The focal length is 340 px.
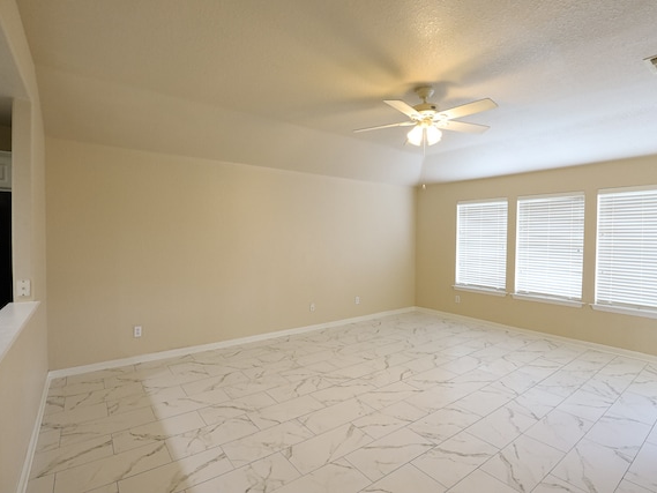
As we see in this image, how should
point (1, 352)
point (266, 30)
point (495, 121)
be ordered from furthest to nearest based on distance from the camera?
point (495, 121)
point (266, 30)
point (1, 352)

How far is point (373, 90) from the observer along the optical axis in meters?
3.00

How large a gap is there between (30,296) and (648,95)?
17.7 feet

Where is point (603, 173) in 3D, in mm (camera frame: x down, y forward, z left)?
(-958, 4361, -3626)

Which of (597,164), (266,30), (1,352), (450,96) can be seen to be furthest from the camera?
(597,164)

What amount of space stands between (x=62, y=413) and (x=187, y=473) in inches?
59.5

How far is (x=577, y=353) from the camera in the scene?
14.0 feet

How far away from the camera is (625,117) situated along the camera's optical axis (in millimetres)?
3376

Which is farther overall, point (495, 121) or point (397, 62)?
point (495, 121)

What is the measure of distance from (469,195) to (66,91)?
5.51 metres

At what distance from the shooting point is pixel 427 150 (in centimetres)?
511

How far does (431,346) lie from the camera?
463 cm

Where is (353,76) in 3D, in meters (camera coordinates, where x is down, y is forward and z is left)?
(-1.37, 2.77, -0.21)

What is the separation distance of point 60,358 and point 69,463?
1.80 metres

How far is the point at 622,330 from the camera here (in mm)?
4221

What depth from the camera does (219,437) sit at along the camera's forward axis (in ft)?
8.46

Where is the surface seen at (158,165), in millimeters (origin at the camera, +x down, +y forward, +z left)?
(-959, 4178, 2005)

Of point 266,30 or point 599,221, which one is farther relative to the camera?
point 599,221

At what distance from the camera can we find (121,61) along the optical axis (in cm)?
265

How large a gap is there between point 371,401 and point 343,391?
1.02 ft

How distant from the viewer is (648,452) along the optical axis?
2.32m

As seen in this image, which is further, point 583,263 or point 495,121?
point 583,263

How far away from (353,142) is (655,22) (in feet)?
10.2
